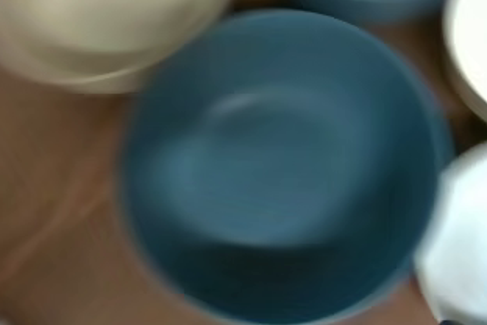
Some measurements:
The distance from the camera to the blue bowl located at [286, 153] is 32.0 centimetres.
The blue bowl located at [286, 153] has a width of 16.3 centimetres.
